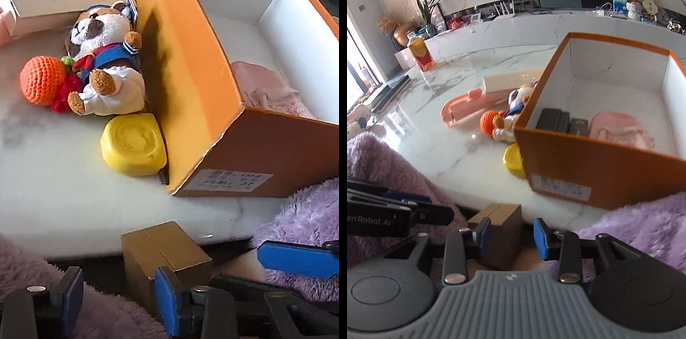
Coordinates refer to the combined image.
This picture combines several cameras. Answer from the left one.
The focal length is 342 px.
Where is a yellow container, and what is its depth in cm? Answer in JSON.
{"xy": [134, 144], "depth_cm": 26.6}
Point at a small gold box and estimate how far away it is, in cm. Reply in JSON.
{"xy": [166, 254], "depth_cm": 21.4}
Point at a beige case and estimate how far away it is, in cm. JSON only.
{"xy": [60, 2], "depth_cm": 28.6}
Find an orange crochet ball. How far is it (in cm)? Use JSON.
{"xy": [42, 80], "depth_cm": 25.3}
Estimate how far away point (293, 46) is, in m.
0.38
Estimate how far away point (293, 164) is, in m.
0.24
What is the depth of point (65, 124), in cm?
28.3
